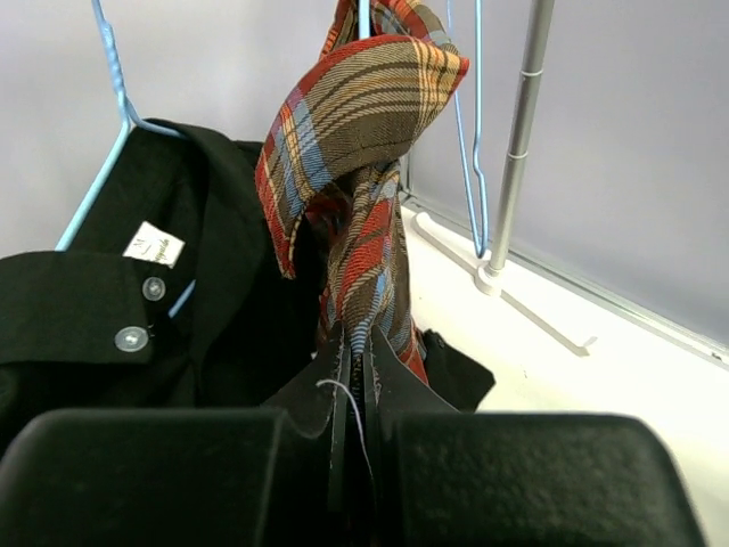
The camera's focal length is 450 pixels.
Question: What depth would a depth sensor at the camera report for pixel x=660, y=176? Use a full sentence.
Answer: Along the camera's viewing axis, pixel x=660, y=176 is 584 millimeters out.

Question: Is pixel x=521, y=221 out past 400 millimeters from the camera? Yes or no?
Answer: yes

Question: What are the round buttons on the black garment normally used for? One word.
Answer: Fastening

Question: The plaid strip at x=367, y=251 or pixel x=49, y=190: which one is nearer the camera? Use a full sentence.
Answer: Of the plaid strip at x=367, y=251 and pixel x=49, y=190, the camera is closer to the plaid strip at x=367, y=251.

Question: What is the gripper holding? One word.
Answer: Fabric

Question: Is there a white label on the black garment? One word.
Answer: Yes

